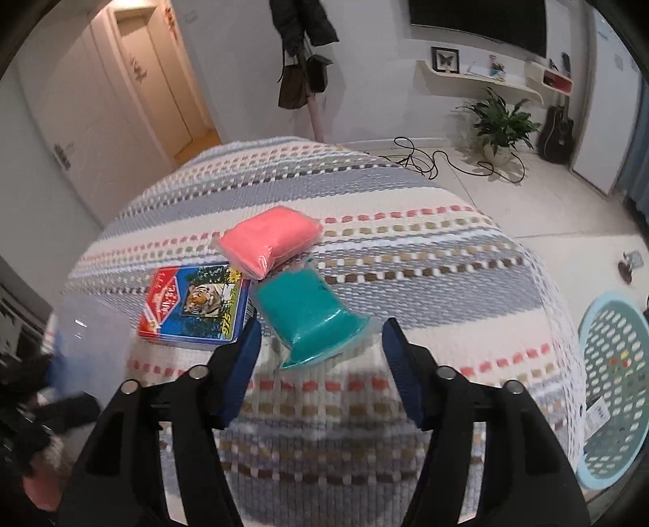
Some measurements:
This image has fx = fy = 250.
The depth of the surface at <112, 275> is 21.2 cm.
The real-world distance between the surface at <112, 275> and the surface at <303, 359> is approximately 25.5 cm.
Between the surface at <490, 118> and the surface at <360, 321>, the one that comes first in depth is the surface at <360, 321>.
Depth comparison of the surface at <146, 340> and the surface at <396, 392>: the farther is the surface at <146, 340>.
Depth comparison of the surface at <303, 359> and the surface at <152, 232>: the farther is the surface at <152, 232>.
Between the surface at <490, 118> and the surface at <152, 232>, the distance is 172.8 cm.
